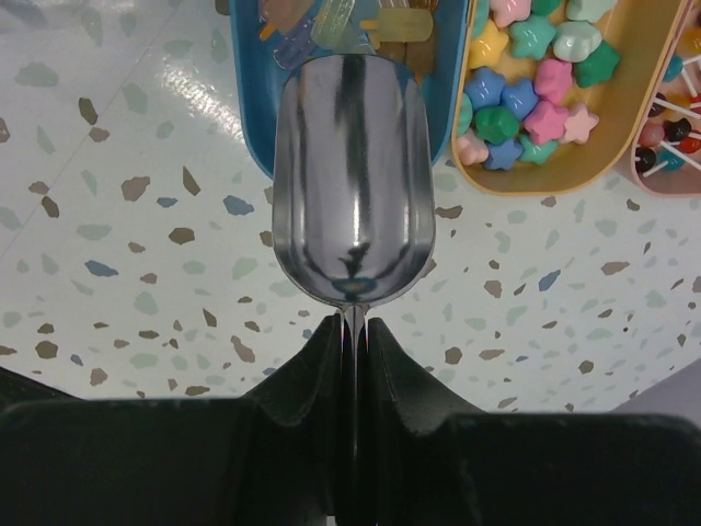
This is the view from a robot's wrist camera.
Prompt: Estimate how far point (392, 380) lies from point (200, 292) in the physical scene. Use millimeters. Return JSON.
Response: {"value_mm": 247}

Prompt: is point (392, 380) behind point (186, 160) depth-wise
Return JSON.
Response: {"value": false}

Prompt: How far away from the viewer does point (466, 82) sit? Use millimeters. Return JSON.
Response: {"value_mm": 233}

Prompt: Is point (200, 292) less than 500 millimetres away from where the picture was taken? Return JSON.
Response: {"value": true}

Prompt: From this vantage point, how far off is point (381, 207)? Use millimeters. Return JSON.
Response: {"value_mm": 112}

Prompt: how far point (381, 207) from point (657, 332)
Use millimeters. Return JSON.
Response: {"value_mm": 387}

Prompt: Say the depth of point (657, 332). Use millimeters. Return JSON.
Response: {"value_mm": 386}

